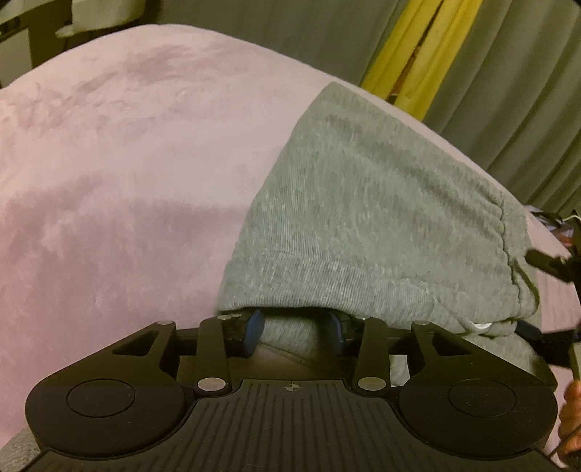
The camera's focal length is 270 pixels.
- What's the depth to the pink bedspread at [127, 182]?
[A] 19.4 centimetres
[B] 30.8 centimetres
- A
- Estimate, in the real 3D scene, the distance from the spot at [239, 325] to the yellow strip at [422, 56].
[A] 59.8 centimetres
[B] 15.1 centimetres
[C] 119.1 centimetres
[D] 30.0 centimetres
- C
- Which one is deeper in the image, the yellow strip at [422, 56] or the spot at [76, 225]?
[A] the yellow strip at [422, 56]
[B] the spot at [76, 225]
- A
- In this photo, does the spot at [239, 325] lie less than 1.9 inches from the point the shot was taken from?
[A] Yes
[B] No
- B
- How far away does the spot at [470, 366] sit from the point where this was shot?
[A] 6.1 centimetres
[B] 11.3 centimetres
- A
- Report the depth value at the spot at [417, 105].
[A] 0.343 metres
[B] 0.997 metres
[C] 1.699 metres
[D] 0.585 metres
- B
